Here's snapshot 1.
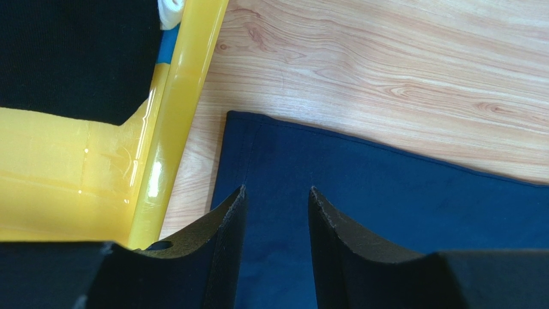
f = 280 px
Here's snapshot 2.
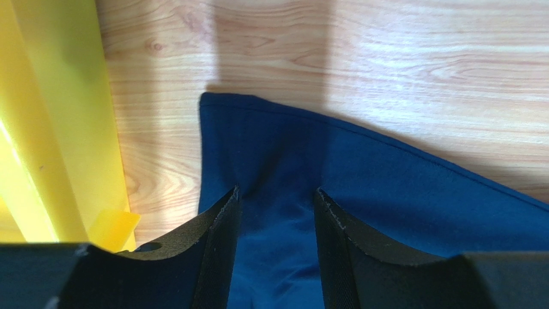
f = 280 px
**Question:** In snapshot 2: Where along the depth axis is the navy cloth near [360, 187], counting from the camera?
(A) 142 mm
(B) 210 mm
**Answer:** (A) 142 mm

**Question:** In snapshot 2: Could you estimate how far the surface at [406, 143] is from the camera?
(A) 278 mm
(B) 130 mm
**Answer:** (B) 130 mm

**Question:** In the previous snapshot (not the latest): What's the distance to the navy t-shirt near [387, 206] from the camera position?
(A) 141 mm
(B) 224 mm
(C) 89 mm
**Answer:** (B) 224 mm

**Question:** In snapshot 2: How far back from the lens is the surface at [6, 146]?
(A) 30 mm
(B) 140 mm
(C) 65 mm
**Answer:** (C) 65 mm

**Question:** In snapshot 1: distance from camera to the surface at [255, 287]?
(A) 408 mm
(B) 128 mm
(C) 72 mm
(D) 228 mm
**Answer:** (D) 228 mm

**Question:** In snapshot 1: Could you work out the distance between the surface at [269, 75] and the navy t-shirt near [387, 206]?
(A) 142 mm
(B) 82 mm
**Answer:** (A) 142 mm

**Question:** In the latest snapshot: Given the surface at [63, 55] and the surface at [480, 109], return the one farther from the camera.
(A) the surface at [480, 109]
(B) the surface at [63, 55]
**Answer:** (A) the surface at [480, 109]

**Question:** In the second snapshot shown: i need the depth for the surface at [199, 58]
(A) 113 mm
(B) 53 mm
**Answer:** (A) 113 mm

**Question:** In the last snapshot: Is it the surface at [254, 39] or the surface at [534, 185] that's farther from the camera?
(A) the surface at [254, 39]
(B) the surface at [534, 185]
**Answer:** (B) the surface at [534, 185]

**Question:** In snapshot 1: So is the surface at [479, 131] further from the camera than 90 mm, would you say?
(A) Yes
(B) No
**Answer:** (A) Yes

